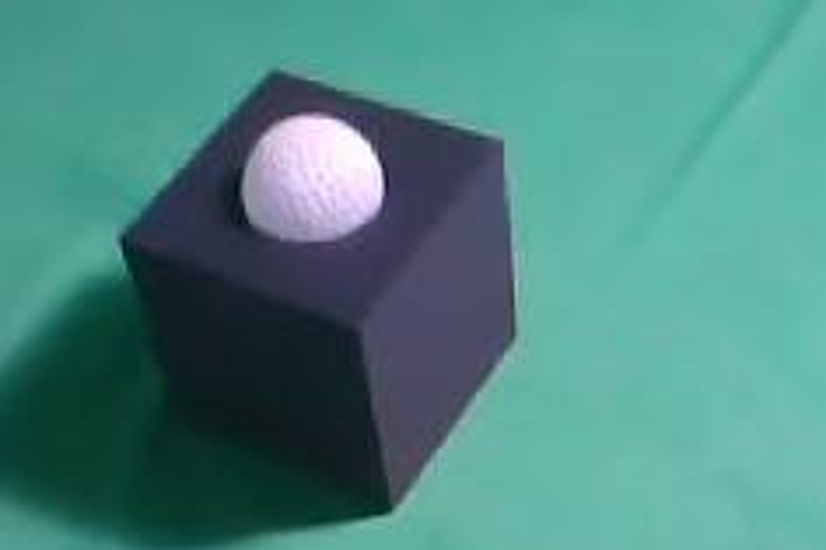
Query: check: width of the ball < 9 centimetres?
(1) No (2) Yes
Result: 2
Query: Find the distance between the cube and the camera.
(1) 46.7 centimetres (2) 86.7 centimetres
Result: 1
Query: For this image, determine the depth of the ball.
(1) 46.5 centimetres (2) 66.3 centimetres
Result: 1
